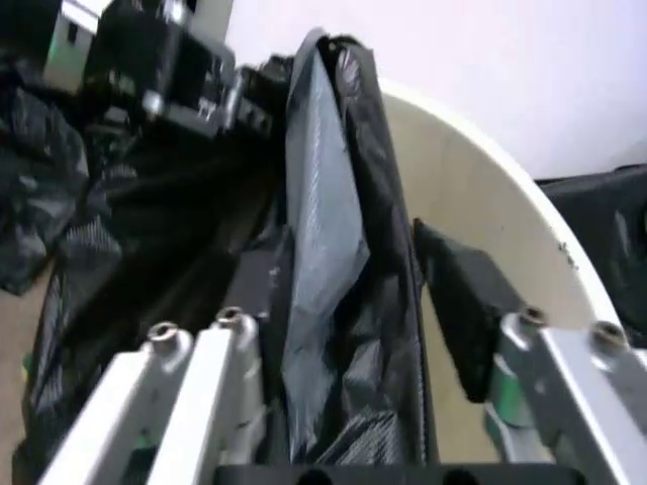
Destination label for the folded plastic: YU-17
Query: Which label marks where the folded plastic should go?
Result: The folded plastic should go to YU-17.
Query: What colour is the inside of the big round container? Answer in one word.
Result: Cream
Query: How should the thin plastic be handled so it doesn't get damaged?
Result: Grip gently and avoid tearing it.
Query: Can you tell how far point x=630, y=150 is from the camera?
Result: ~33.1 centimetres
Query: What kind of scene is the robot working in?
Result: It is working close to a large, pale round container with dark plastic sheeting draped over its rim.
